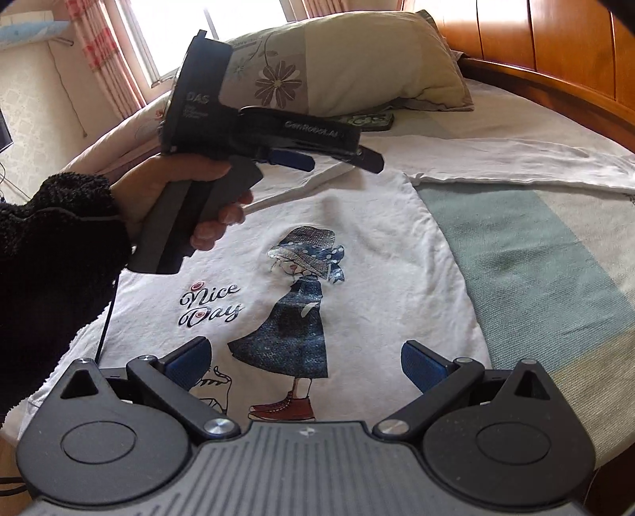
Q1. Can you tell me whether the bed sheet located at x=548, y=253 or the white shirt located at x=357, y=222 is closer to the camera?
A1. The bed sheet, by the look of it.

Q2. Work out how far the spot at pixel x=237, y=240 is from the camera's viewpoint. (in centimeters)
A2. It's about 30.7 cm away.

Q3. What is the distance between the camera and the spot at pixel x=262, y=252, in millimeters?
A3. Its depth is about 273 mm.

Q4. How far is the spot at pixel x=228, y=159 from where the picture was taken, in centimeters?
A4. The spot at pixel x=228, y=159 sits about 20.0 cm away.

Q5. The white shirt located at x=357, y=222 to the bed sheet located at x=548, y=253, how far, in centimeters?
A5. Best guess: 17.1 cm.

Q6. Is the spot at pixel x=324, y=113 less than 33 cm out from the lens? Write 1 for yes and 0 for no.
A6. 0

